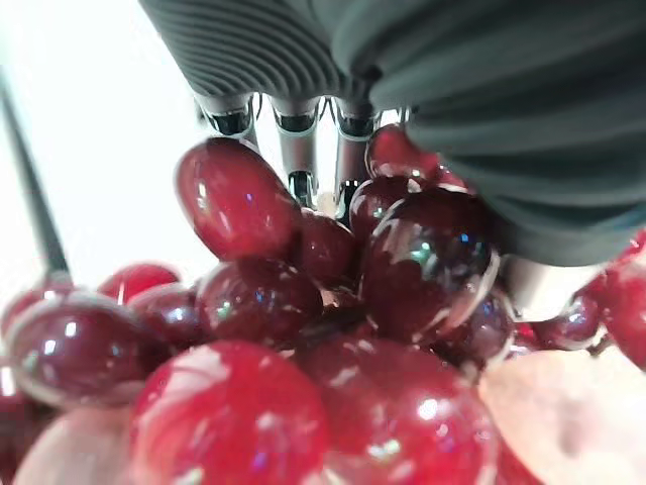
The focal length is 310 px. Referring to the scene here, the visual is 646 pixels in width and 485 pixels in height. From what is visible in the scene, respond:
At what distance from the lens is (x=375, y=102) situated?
0.062m

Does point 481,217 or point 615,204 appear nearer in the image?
point 615,204

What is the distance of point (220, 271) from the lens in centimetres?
8.3

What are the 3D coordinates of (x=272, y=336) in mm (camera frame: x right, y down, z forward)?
(-14, 19, 77)

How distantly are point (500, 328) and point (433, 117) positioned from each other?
0.059 meters

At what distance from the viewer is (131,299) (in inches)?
3.60

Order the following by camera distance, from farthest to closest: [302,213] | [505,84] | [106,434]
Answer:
[302,213] → [106,434] → [505,84]

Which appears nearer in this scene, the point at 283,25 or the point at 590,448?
the point at 283,25

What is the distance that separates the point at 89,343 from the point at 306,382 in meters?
0.046

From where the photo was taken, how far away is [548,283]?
7.6 centimetres

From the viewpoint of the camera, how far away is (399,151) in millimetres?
123

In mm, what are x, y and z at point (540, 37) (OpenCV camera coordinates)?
(24, -25, 36)

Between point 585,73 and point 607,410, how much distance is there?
97mm

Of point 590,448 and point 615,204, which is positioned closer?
point 615,204

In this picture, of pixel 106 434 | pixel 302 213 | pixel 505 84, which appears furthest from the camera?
pixel 302 213

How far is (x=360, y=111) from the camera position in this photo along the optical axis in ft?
0.378

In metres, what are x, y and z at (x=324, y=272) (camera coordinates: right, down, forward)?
(-0.002, 0.004, 0.102)

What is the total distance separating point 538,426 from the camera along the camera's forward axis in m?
0.087

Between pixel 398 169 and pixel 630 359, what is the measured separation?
9.2 cm

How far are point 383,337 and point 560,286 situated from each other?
44 millimetres

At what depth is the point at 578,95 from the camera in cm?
3.6

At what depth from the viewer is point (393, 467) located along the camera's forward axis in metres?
0.060
